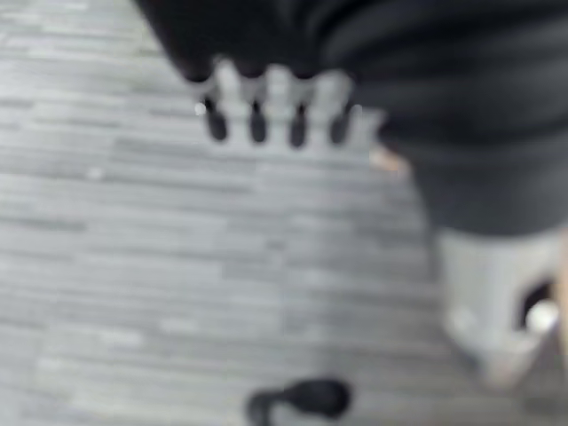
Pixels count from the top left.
real distance the spot at pixel (85,362) to the spot at pixel (377,219): 0.645 metres
direct distance the spot at pixel (324,41)–the spot at pixel (153,240): 0.578 metres
range to the spot at pixel (377,219): 0.606 metres
depth to the spot at pixel (554,353): 0.593 metres
